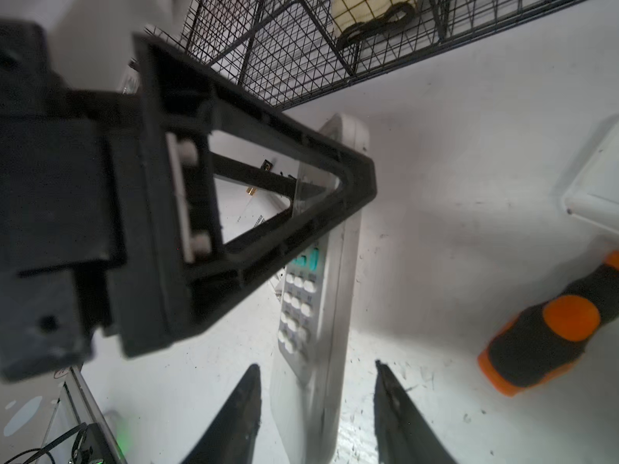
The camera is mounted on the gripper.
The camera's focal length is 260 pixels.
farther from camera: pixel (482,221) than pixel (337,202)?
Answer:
Yes
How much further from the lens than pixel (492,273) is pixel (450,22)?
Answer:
Around 0.054 m, I think.
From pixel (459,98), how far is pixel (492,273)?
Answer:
I'd say 0.121 m.
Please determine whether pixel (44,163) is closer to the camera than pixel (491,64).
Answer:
Yes
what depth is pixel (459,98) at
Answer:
I'd estimate 0.186 m.
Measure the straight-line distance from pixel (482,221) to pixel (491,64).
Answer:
approx 0.109 m
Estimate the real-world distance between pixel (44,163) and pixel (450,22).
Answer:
They're about 0.266 m apart.
